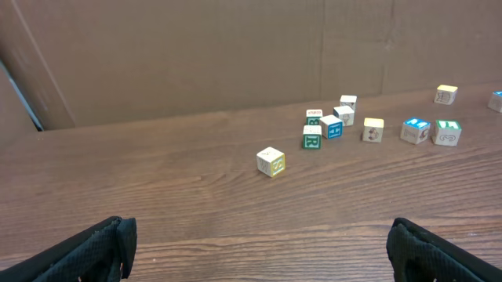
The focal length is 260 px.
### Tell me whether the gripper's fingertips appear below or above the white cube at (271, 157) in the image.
Below.

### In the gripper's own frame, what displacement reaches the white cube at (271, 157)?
2.8 cm to the right, 11.6 cm down and 25.8 cm forward.

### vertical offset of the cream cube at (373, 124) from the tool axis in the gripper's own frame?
9.1 cm down.

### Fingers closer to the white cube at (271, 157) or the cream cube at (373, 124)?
The white cube.

